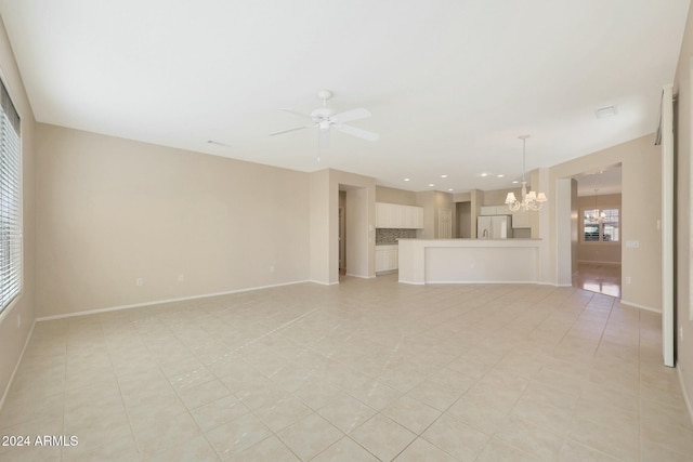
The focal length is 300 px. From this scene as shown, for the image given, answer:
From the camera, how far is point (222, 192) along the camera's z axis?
582 centimetres

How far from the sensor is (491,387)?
2334mm

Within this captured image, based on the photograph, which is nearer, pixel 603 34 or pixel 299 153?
pixel 603 34

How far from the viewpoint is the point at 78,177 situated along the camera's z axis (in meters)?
4.36

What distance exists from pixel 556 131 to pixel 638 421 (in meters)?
3.92

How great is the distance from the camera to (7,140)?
8.59 feet

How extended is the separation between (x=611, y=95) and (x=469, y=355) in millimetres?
3218

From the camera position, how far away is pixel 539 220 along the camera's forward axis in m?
6.97

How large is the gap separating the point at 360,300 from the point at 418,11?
14.0 ft

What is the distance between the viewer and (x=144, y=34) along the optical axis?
2293 mm

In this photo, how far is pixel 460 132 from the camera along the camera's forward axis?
452 cm

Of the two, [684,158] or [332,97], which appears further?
[332,97]

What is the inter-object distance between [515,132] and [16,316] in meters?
6.34

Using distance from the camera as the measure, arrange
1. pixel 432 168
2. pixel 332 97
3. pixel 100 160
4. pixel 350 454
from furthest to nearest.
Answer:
pixel 432 168 > pixel 100 160 > pixel 332 97 > pixel 350 454

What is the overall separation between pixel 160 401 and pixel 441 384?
6.93 feet

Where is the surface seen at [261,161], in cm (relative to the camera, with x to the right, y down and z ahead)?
(-178, -145, 628)

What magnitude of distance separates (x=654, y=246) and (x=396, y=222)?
19.2 feet

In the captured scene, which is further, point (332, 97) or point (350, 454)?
point (332, 97)

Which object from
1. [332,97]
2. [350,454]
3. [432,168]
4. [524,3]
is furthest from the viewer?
[432,168]

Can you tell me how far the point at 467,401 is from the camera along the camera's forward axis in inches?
84.4

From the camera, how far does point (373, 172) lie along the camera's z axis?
292 inches

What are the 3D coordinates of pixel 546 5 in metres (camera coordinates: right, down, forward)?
(1.33, -1.50, 1.99)

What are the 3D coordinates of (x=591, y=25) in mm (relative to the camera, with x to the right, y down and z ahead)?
(1788, -1500, 2182)
